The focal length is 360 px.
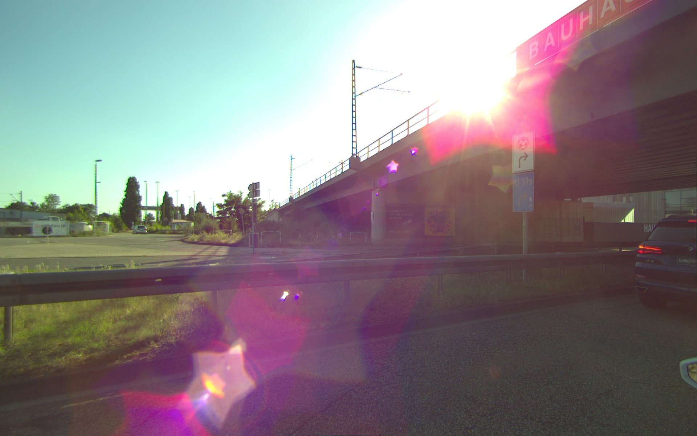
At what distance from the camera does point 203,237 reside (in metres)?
30.1

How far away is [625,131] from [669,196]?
72.8 metres

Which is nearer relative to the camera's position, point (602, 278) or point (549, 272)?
point (602, 278)

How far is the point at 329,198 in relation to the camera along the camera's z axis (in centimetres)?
5227

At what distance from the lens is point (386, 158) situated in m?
27.9

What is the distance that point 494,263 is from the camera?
7.01 metres

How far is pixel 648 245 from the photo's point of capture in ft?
20.8

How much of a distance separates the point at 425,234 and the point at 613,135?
18.9 meters

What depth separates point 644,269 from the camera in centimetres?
631

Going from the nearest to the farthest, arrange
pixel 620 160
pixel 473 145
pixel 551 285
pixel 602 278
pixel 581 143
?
1. pixel 551 285
2. pixel 602 278
3. pixel 581 143
4. pixel 473 145
5. pixel 620 160

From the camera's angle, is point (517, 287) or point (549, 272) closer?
point (517, 287)

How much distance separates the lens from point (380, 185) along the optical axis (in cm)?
3077

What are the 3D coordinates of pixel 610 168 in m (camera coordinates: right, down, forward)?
(16.23, -3.17, 22.41)

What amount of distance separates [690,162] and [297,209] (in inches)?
2254

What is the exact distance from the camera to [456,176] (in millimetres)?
27211

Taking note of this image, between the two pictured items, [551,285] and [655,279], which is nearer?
[655,279]

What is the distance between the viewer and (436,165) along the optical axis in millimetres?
21831

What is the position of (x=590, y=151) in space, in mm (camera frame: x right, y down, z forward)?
(11657, -3243, 17451)

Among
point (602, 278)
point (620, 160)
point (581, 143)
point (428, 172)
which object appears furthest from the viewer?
point (428, 172)

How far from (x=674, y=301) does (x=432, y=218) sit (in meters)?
25.7

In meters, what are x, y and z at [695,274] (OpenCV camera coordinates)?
(5.49, 0.83, 5.69)

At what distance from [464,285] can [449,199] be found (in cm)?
2784

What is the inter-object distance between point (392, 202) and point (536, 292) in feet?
79.3
